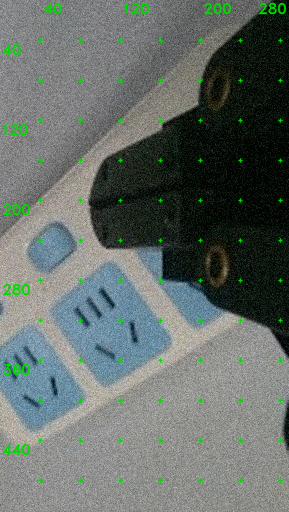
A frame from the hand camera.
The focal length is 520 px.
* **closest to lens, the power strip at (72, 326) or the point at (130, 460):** the power strip at (72, 326)
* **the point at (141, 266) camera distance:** 0.16 m
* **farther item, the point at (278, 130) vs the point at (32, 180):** the point at (32, 180)
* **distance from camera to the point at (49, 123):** 0.20 m
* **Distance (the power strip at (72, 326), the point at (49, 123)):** 0.08 m
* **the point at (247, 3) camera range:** 0.16 m
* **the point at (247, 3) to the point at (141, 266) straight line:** 0.09 m
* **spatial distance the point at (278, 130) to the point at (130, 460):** 0.18 m
